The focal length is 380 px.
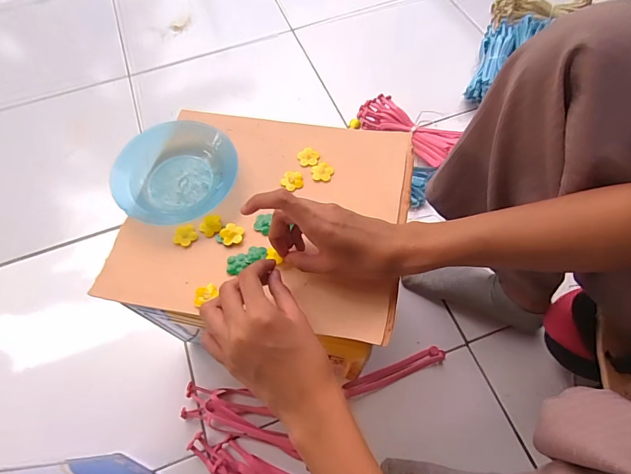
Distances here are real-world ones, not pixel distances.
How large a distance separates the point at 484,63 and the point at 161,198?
692 millimetres

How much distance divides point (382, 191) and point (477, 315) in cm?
30.4

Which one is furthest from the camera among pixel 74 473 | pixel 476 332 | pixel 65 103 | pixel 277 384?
pixel 65 103

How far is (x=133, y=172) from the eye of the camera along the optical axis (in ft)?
1.284

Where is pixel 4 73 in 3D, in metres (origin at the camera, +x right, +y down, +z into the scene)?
(-0.899, -0.471, 1.078)

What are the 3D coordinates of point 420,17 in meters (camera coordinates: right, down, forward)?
(0.262, -0.548, 0.956)

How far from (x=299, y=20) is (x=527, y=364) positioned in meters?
1.152

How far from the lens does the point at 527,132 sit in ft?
1.152

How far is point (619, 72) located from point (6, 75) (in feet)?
4.665

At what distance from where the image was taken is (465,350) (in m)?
0.556

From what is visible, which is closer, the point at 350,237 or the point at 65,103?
the point at 350,237

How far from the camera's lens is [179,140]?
41.3 cm

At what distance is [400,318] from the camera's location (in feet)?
1.900

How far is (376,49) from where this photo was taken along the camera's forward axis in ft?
3.305

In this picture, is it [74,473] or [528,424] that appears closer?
[74,473]

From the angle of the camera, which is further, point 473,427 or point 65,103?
point 65,103

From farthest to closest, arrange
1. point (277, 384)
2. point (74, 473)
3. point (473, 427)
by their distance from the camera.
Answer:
point (473, 427)
point (74, 473)
point (277, 384)

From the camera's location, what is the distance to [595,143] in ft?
0.998

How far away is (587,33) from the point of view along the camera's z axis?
11.27 inches

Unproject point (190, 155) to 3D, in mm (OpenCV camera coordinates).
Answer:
(-140, -90, 419)

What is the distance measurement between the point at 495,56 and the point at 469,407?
64.9 cm

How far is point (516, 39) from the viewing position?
2.461 feet

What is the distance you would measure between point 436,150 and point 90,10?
99.9 centimetres
